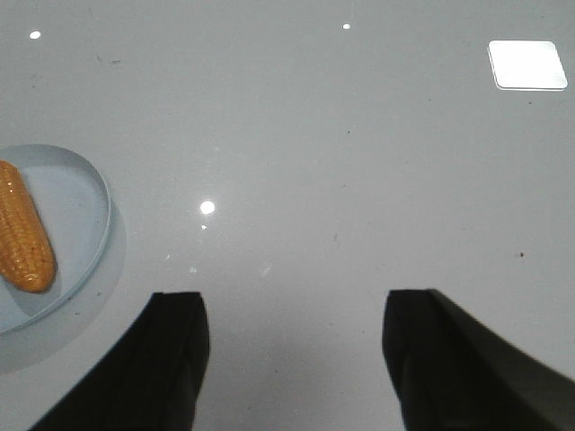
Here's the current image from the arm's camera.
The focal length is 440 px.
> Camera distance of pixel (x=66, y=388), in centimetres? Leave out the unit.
32.4
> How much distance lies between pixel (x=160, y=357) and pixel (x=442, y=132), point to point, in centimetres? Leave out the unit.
39.9
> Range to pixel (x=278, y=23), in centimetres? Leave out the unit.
52.4
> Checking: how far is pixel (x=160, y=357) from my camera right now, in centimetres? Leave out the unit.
8.4
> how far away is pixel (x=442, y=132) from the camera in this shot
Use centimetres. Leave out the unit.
42.9
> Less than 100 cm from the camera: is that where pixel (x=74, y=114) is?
Yes.
